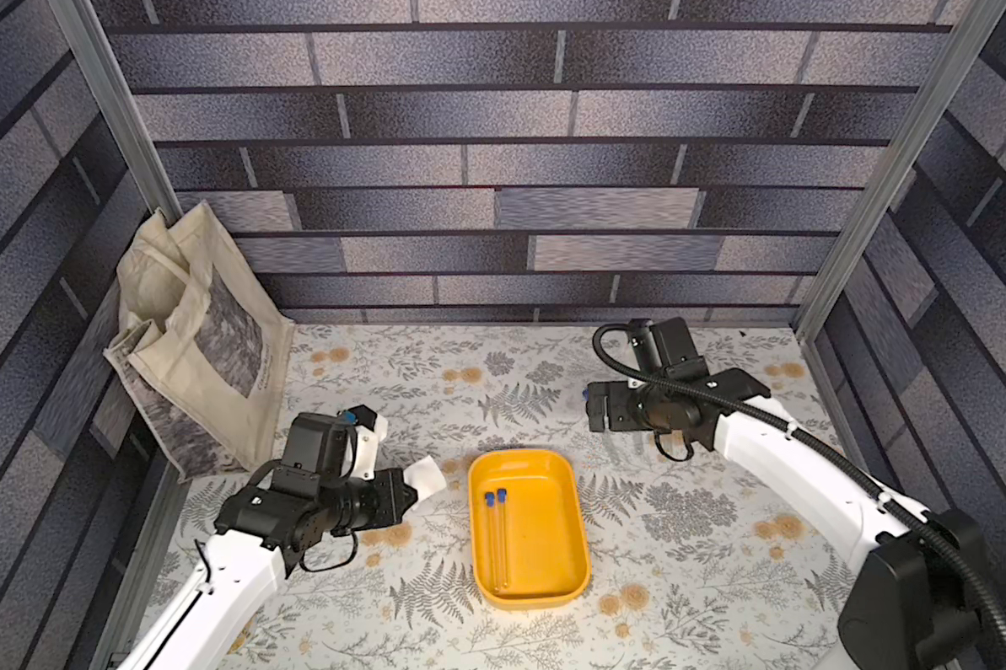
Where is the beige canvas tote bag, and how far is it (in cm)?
(201, 348), 92.2 cm
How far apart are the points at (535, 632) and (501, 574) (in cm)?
9.4
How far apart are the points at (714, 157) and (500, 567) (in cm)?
74.4
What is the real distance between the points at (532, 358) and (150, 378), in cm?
65.7
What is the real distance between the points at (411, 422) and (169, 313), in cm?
42.4
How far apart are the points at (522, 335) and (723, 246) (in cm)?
41.1
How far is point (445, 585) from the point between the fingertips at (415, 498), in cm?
18.0
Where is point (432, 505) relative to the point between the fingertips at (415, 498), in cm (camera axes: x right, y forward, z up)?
0.7, 18.0, -4.5
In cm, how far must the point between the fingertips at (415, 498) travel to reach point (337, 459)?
18.8
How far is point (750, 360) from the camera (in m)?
1.188
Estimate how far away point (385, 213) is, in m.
1.082
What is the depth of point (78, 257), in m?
0.840
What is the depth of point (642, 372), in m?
0.711
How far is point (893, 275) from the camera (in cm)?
101.3
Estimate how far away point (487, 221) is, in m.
1.100
